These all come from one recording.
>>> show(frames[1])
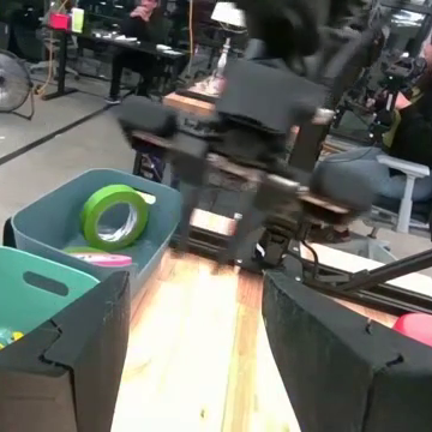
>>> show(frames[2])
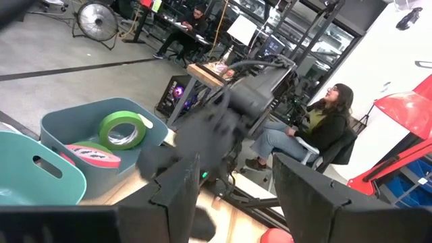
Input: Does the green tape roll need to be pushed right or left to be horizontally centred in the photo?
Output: right
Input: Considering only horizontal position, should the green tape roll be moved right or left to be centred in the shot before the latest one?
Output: right
